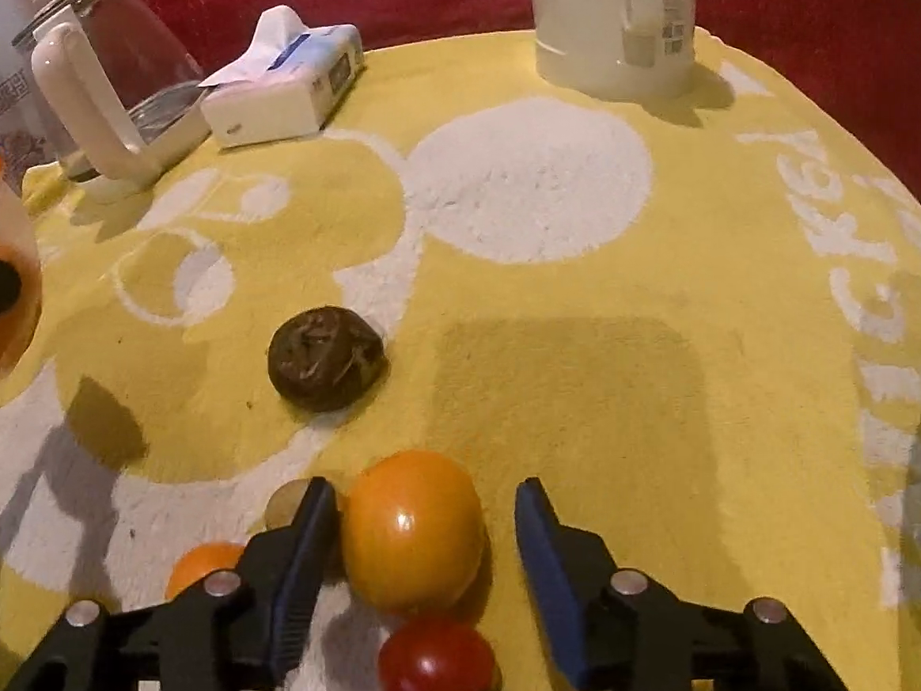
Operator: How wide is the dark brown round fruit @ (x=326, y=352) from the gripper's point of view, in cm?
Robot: Looks like 4.0 centimeters.
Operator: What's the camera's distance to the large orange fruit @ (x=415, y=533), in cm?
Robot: The camera is 10.8 centimeters from the large orange fruit @ (x=415, y=533).
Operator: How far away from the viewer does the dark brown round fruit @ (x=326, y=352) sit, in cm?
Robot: Estimated at 16.3 centimeters.
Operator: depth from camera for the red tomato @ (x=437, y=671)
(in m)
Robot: About 0.096 meters from the camera.
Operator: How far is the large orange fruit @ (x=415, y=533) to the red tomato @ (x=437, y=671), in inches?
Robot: Looks like 1.3 inches.
